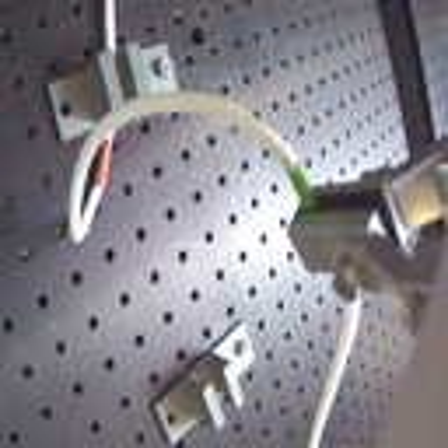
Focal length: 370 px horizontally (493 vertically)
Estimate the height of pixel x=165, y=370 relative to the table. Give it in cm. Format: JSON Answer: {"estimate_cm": 0.0}
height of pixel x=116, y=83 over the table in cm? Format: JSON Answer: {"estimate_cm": 2.9}
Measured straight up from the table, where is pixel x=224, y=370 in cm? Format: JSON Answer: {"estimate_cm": 2.7}
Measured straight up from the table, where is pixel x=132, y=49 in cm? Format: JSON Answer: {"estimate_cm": 3.0}
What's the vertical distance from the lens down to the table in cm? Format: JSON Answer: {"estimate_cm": 23.4}
